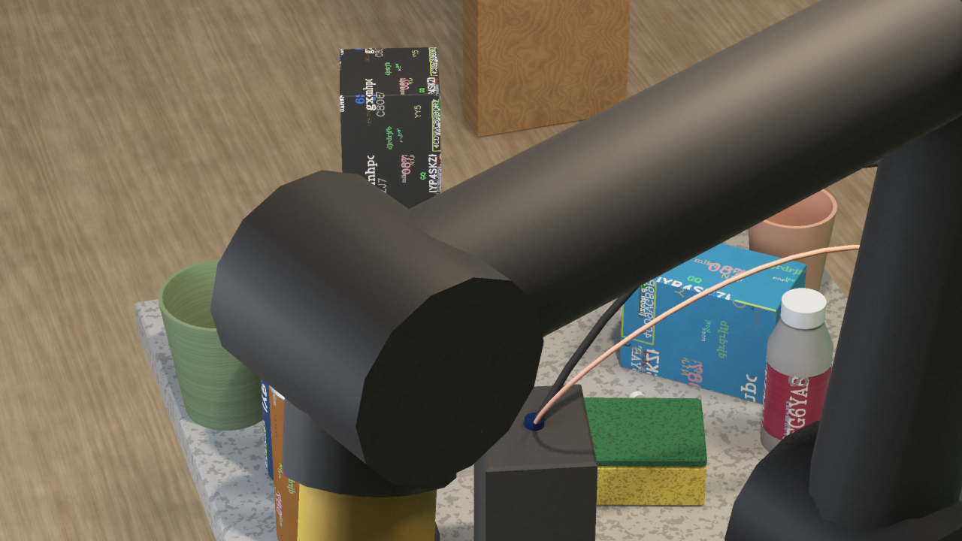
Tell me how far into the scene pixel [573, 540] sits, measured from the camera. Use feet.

5.4 ft or so.

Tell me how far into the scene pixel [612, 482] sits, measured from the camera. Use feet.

5.8 ft or so.

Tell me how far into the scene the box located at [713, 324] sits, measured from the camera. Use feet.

6.1 ft or so.

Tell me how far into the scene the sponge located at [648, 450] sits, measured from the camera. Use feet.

5.8 ft or so.

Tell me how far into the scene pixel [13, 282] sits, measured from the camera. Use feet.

10.4 ft or so.

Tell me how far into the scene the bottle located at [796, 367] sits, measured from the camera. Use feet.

5.9 ft or so.

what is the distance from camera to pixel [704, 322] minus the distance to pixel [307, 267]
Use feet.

Pixel [704, 322] is farther by 2.2 ft.

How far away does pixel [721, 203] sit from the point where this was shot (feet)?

Around 4.0 ft.

